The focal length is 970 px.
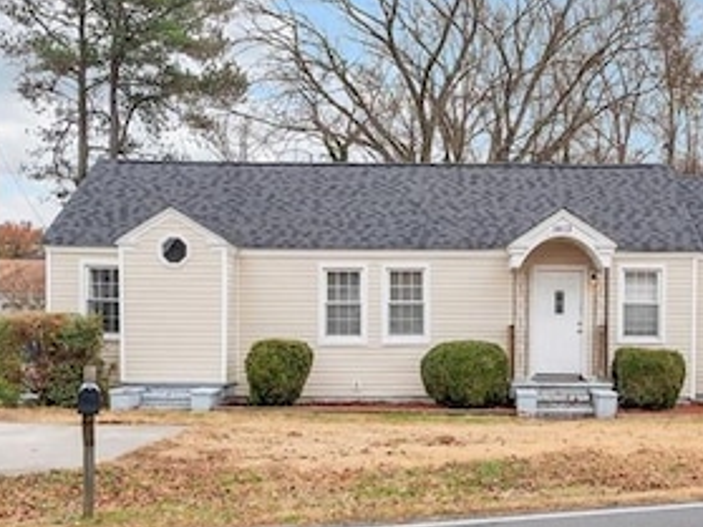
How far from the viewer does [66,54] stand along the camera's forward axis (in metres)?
33.3

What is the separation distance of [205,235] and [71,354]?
3.24 m

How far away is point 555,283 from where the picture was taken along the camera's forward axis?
63.3 ft

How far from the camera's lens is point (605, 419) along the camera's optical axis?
1662 cm

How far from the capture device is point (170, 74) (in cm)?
3436

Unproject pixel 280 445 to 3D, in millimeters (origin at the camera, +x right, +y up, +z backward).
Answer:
(-915, -2428, -13020)

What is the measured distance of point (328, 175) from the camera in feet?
71.8

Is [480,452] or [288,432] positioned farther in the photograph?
[288,432]

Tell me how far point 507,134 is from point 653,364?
1930cm

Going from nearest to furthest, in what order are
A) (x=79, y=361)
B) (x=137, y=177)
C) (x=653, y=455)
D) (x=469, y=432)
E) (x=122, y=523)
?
(x=122, y=523)
(x=653, y=455)
(x=469, y=432)
(x=79, y=361)
(x=137, y=177)

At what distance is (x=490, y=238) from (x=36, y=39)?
20222 mm

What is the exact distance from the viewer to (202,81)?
34.6 metres

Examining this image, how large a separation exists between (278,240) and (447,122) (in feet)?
56.6

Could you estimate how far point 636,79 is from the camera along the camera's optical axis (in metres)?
36.7

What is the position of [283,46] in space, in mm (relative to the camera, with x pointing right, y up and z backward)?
(-2299, 7618, -34909)

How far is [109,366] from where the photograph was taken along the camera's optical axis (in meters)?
19.3

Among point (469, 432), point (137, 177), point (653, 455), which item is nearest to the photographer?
point (653, 455)

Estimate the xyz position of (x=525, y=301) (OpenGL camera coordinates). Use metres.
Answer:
(3.55, -0.77, -19.37)

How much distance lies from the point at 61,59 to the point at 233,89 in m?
5.57

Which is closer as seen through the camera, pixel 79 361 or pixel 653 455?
pixel 653 455

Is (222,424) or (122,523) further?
(222,424)

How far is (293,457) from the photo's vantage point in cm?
1180

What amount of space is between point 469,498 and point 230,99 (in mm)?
27802
